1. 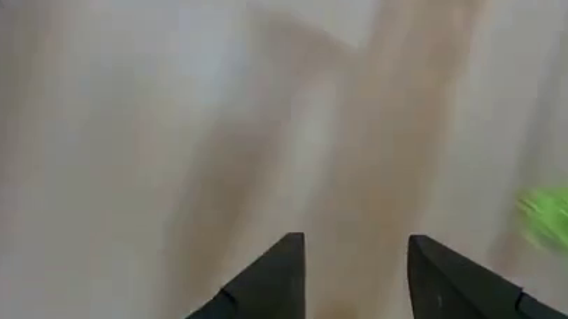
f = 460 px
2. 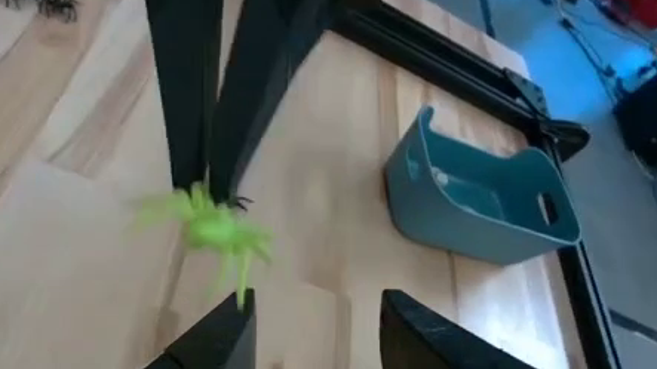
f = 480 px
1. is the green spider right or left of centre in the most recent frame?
left
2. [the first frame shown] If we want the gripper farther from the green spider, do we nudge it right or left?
left
